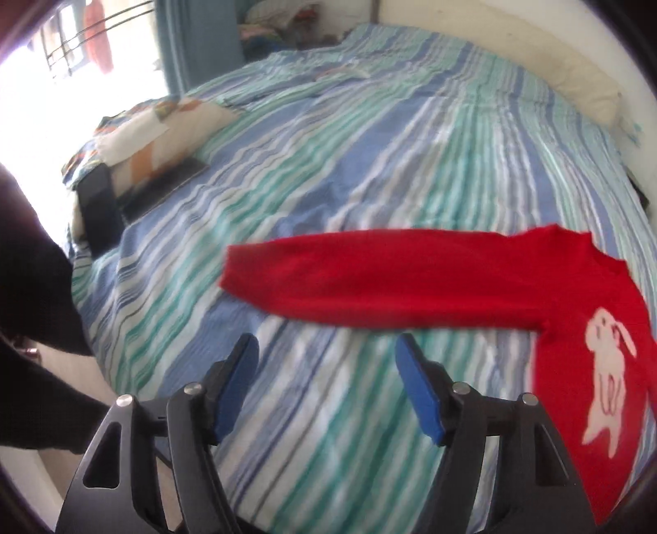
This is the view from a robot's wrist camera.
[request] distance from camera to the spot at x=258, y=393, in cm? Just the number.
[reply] 17.2
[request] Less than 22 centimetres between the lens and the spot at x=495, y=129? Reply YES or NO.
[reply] NO.
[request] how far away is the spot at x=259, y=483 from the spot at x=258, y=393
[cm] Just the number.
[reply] 7.2
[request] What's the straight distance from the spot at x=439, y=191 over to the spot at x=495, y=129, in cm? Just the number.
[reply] 37.5
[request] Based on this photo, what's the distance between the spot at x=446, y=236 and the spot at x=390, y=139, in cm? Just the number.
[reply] 21.8
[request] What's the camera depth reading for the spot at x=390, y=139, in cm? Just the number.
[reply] 36.5
